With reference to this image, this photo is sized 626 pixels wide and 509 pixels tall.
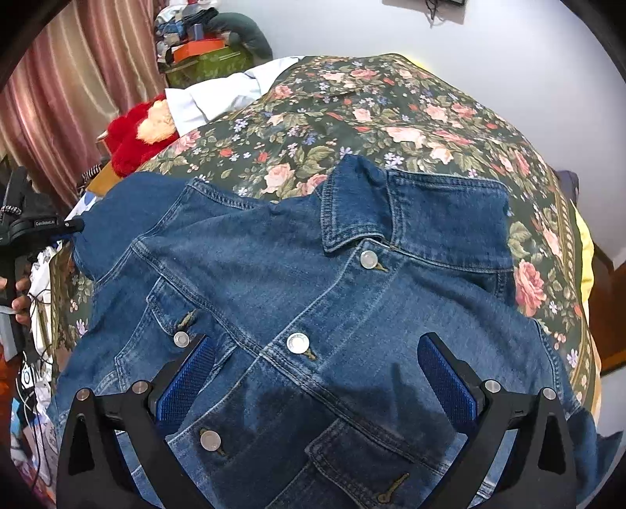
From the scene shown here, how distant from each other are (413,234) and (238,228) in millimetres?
176

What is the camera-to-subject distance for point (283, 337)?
17.4 cm

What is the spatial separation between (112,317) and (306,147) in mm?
334

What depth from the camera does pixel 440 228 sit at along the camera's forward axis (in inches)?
7.35

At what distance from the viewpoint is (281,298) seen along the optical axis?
20.5 centimetres

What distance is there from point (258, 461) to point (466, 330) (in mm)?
184

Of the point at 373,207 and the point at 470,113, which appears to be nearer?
the point at 373,207

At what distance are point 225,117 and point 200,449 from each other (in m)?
0.52

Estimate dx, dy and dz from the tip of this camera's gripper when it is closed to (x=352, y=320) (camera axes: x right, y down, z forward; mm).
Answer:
(27, 6, 51)

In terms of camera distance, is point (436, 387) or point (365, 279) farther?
point (365, 279)

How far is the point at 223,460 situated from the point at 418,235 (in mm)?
236

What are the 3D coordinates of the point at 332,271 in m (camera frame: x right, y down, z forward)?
(0.016, 0.006, 0.216)

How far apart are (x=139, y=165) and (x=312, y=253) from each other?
1.471 ft

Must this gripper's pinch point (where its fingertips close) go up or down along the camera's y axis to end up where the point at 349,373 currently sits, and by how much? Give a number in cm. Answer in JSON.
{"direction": "down", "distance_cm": 3.9}

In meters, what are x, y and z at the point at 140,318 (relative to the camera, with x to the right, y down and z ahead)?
(-0.195, 0.060, 0.211)

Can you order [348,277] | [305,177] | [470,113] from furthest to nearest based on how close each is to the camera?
[470,113] > [305,177] > [348,277]

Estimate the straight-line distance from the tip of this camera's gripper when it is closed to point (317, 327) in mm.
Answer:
49

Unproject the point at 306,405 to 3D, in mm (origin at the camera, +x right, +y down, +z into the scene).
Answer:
(-6, 96, 143)

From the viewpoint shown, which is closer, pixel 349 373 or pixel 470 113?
pixel 349 373

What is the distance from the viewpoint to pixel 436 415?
4.94 inches

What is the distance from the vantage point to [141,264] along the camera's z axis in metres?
0.22

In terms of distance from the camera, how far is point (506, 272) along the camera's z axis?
156mm

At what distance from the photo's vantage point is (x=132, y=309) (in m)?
0.21

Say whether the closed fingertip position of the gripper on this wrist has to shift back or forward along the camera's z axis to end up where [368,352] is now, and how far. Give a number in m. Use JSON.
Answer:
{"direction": "forward", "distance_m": 0.033}

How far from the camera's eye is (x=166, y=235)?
24.0 centimetres

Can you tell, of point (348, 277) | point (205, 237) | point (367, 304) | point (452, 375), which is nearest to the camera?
point (452, 375)

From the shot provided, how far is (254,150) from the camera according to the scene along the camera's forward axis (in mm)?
327
